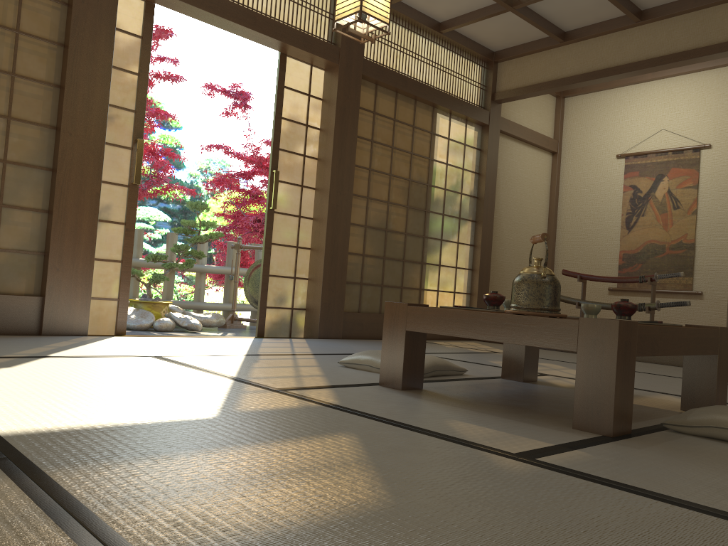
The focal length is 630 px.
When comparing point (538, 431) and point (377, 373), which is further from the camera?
point (377, 373)

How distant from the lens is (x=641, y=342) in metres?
2.00

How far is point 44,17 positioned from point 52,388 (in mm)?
2674

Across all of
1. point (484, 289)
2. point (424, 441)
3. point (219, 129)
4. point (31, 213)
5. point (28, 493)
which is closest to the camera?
point (28, 493)

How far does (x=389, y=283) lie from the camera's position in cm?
570

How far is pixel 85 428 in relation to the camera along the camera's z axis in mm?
1506

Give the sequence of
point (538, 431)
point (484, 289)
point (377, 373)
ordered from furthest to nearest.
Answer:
point (484, 289) → point (377, 373) → point (538, 431)

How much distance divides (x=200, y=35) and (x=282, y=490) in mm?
11217

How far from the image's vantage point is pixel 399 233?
5.76 m

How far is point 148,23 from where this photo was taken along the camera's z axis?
422 centimetres

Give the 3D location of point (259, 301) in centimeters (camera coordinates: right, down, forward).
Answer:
(-81, 22, 488)

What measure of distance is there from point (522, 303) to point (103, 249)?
9.56ft

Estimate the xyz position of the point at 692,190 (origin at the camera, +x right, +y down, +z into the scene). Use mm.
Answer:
(3300, -826, 6340)

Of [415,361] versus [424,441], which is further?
[415,361]

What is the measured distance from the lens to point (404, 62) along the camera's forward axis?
576 cm

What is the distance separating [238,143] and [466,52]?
600cm

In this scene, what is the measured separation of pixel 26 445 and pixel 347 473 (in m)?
0.67

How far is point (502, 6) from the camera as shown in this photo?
17.5 feet

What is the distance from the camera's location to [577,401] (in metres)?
1.97

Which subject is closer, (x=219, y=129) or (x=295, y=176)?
(x=295, y=176)

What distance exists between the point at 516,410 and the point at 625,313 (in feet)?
1.98

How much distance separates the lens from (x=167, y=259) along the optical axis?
280 inches

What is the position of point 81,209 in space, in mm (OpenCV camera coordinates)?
(-1689, -380, 3769)
